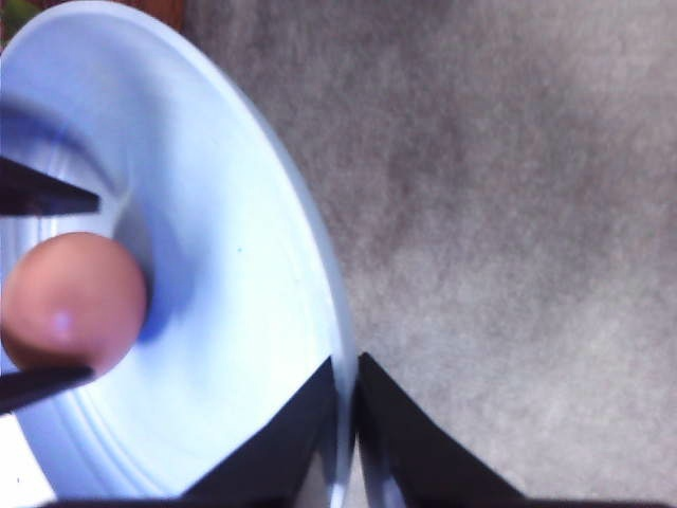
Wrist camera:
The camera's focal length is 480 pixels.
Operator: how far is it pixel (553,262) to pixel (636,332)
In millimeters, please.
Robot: 34 millimetres.
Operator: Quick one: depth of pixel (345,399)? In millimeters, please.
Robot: 103 millimetres.
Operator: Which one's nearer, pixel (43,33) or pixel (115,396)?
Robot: Pixel (43,33).
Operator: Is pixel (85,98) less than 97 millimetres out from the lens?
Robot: No.
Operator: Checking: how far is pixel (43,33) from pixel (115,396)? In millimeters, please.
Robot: 142 millimetres.
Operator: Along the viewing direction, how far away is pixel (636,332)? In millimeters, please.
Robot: 160 millimetres.
